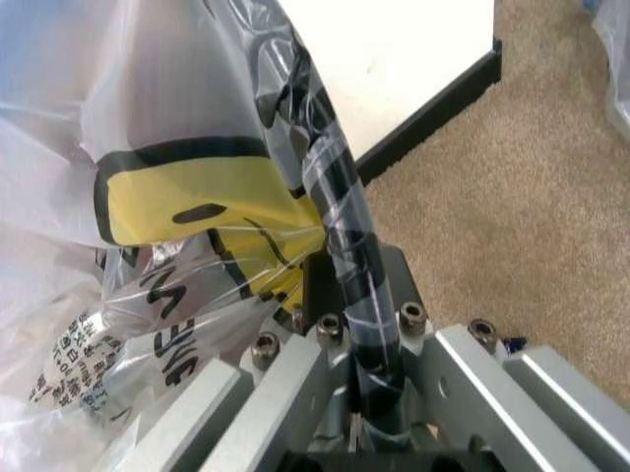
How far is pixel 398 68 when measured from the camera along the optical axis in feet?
1.479

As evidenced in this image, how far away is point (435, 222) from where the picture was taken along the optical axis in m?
0.486

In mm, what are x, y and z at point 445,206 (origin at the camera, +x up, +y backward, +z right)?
(37, -489, 205)

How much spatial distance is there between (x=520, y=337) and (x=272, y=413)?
0.420m

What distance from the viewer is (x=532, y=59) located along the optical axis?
0.510 metres

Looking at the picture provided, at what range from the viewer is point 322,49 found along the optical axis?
0.396m

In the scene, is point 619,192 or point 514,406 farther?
point 619,192

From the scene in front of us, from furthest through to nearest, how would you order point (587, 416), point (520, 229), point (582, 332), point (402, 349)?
point (520, 229) → point (582, 332) → point (402, 349) → point (587, 416)

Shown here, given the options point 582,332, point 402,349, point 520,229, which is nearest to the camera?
point 402,349

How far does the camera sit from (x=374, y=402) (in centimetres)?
8.4

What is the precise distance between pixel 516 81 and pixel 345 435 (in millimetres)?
574

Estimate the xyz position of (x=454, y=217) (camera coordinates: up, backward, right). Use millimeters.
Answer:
(24, -477, 213)

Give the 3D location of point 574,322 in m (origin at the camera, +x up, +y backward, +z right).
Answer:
(-0.073, -0.371, 0.308)

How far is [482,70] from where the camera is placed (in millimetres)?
501

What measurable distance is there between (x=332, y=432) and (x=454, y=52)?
1.636 ft

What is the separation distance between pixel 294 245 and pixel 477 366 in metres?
0.076

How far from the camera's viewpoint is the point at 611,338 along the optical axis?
35.1 cm

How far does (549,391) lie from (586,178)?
1.559 feet

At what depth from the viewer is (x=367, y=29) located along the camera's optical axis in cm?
40.0

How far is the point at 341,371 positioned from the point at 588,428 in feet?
0.173

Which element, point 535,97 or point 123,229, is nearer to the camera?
point 123,229

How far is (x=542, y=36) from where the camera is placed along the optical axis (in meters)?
0.515

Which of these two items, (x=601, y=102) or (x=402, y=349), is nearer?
(x=402, y=349)
